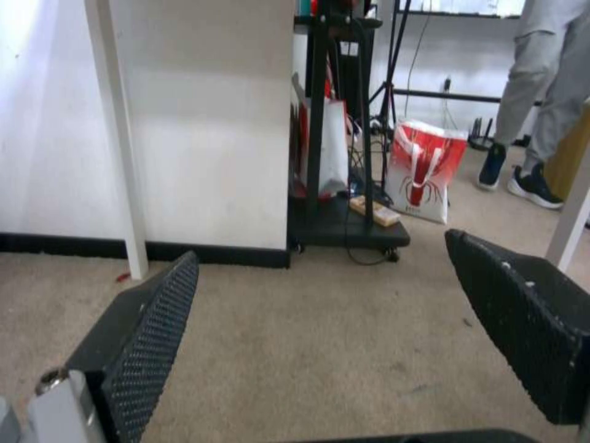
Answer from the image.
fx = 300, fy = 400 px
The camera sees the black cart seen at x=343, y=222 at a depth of 106 cm.
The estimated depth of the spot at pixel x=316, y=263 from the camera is 98 cm.
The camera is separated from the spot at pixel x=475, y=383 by 65 cm.
